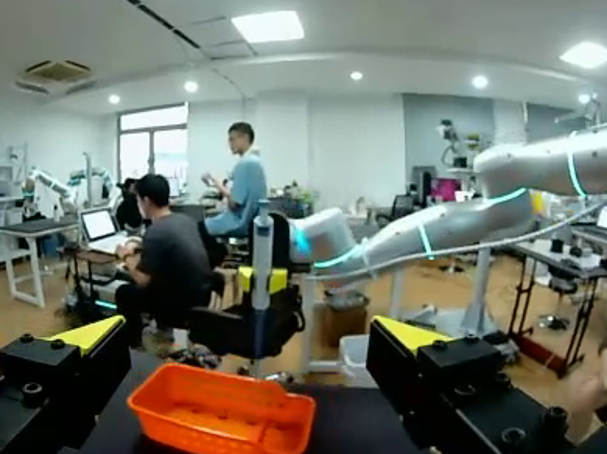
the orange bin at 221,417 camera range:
545 millimeters.
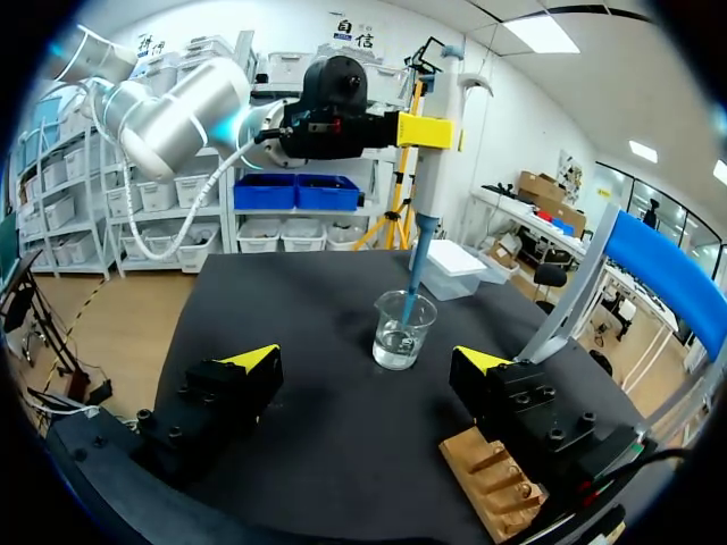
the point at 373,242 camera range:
2170 millimeters.
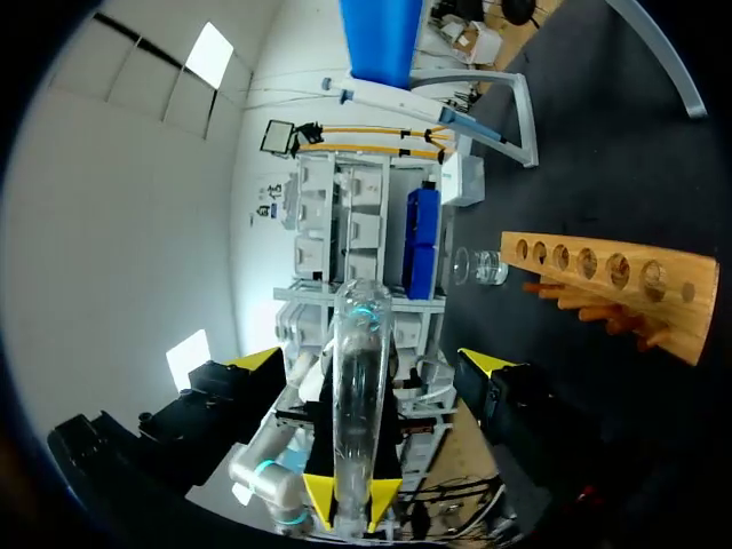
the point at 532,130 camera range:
256 millimeters.
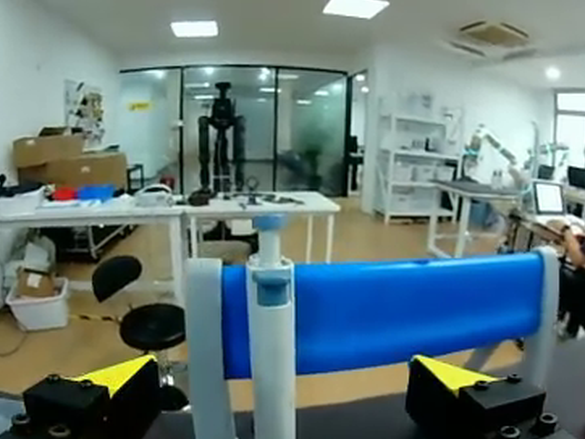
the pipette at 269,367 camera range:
167 millimeters.
